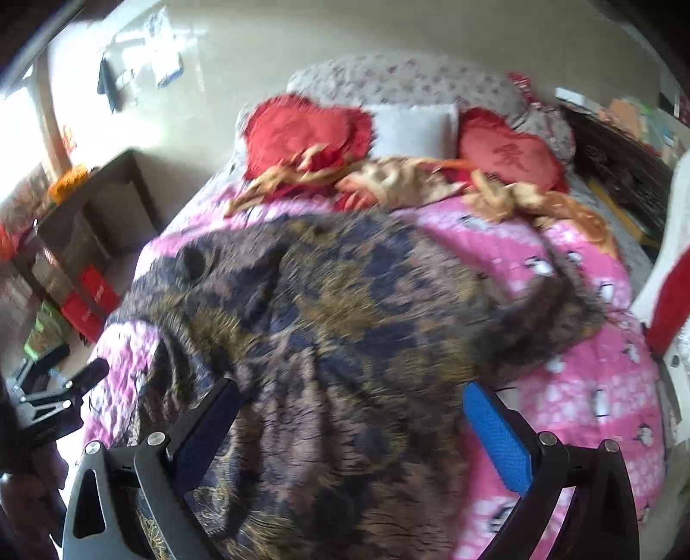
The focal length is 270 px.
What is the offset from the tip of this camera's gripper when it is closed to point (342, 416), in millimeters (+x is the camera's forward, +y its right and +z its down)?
(124, -6, 77)

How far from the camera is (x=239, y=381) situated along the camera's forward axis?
11.20 inches

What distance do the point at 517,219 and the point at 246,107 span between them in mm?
1009

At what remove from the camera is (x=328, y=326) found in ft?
1.016

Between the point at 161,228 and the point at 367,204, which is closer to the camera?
the point at 367,204

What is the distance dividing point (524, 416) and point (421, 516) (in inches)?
6.10

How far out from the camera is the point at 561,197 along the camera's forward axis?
407mm

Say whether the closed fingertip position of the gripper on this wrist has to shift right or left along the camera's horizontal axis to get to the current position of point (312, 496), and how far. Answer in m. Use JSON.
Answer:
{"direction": "left", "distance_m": 0.034}

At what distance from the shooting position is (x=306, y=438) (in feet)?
0.796

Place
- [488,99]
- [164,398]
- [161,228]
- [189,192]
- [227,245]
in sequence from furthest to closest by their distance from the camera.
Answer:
[161,228], [189,192], [488,99], [227,245], [164,398]

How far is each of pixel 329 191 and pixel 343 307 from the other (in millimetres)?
226

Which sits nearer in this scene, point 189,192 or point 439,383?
point 439,383

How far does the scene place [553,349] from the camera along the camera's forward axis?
0.817 ft

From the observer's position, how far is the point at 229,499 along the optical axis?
19.7 centimetres

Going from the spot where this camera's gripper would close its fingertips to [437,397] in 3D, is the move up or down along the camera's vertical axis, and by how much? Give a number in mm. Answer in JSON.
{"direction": "down", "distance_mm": 56}

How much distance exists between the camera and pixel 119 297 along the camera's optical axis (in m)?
1.290

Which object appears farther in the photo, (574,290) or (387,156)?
(387,156)

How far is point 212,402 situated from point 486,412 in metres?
0.103

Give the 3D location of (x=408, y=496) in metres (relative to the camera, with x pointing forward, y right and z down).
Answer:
(0.193, 0.056, 0.177)

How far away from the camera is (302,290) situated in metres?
0.348

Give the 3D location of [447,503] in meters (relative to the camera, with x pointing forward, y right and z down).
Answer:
(0.181, 0.092, 0.184)

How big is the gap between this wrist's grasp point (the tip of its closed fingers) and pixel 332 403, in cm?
15.1

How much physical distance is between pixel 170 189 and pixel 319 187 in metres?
1.521

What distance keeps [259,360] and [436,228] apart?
0.306 metres

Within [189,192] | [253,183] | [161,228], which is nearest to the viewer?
[253,183]

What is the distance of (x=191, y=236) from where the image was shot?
1.499 feet

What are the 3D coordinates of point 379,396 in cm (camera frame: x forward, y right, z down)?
(26.0, 3.3, 9.5)
